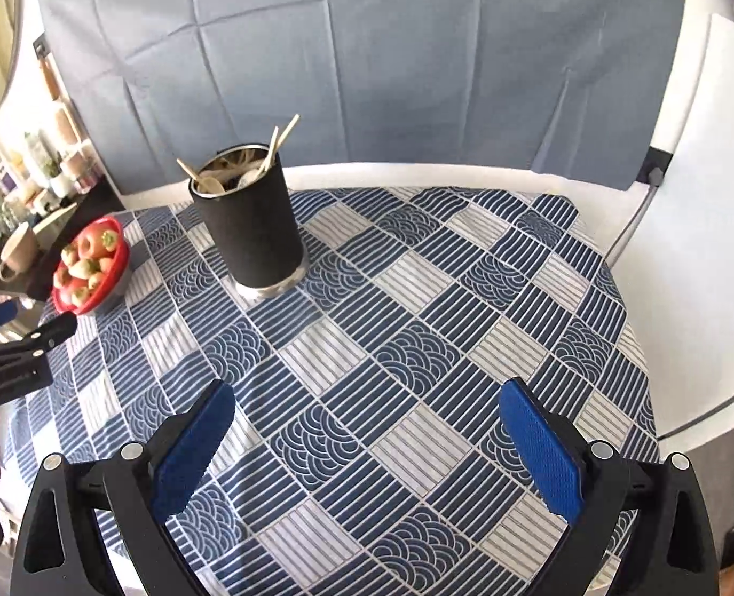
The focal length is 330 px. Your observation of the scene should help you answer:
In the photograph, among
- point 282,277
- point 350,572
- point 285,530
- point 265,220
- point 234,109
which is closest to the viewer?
point 350,572

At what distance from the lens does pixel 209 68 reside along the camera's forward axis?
15.20 inches

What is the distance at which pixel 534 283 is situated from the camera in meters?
0.40

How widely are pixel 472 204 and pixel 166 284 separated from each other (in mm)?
489

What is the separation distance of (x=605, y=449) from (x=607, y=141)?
2.015 ft

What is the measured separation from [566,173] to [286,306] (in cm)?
54.2

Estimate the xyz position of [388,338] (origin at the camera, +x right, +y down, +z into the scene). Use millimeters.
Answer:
(24, 45, 366)

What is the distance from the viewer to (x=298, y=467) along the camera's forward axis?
0.29 m

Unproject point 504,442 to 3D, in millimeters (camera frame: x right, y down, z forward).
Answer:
(139, 146, 290)

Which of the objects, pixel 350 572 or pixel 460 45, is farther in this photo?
pixel 460 45

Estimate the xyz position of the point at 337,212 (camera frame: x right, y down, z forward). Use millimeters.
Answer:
(-45, -130, 490)

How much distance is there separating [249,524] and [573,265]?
1.711 feet

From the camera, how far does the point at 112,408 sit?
319 mm

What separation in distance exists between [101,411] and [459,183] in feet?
2.21

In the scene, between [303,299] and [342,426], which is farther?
[303,299]

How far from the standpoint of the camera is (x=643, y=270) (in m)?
0.56

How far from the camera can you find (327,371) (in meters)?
0.35

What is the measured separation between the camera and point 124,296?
423 mm

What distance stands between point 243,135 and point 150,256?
268 millimetres

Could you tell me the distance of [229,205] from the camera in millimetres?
294

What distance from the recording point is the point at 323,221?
479 mm

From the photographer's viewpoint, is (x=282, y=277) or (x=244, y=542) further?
(x=282, y=277)

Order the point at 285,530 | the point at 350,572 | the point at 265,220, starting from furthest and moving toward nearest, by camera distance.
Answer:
the point at 265,220
the point at 285,530
the point at 350,572
